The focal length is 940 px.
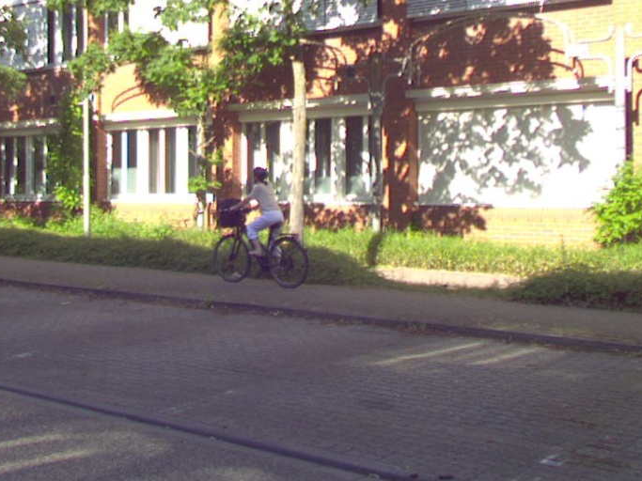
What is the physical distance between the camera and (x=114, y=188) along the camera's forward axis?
24.6 m

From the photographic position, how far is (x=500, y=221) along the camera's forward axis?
722 inches

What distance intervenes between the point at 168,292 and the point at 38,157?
15492 millimetres

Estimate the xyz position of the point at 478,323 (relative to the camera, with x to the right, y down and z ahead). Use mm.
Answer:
(1594, 818, 10069)

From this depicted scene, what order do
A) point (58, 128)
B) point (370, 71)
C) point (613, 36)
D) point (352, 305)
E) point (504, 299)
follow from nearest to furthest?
point (352, 305), point (504, 299), point (613, 36), point (370, 71), point (58, 128)

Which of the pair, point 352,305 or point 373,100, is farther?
point 373,100

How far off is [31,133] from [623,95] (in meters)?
16.7

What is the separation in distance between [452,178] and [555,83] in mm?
2803

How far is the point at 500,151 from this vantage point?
18.6 meters

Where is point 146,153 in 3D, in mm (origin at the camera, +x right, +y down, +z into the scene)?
(-4530, -2180, 23794)

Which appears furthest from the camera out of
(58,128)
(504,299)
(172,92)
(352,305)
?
(58,128)

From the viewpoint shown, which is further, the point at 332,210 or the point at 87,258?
the point at 332,210

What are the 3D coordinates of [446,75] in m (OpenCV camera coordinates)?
(2.44, -3.19, 18.81)

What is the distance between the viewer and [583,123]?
1764 cm

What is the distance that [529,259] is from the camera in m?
16.5

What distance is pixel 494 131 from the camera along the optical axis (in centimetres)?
1855

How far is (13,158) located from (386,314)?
21970 mm

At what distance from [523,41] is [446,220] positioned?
3.64 m

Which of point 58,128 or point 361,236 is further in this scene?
point 58,128

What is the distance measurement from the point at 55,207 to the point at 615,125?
13.6 m

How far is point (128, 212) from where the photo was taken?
23.8m

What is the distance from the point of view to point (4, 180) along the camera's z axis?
27.1m

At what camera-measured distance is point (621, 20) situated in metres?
16.9
